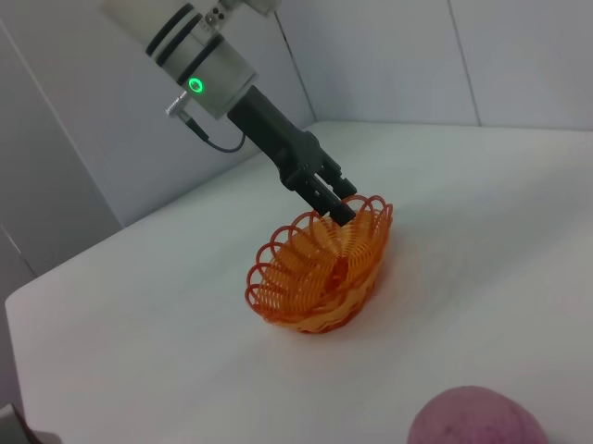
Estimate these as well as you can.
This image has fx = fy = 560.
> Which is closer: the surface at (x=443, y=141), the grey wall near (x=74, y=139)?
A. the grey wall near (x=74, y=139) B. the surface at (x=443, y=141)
B
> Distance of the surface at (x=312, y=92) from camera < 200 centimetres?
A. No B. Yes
B
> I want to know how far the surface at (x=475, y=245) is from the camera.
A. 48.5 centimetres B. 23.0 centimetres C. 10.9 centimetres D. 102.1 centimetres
A
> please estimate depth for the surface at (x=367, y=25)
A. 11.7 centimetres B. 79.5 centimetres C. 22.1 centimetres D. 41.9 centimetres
B
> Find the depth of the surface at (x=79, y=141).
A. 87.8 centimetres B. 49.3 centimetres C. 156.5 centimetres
A
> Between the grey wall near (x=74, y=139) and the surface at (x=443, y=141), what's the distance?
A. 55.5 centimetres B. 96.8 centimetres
A
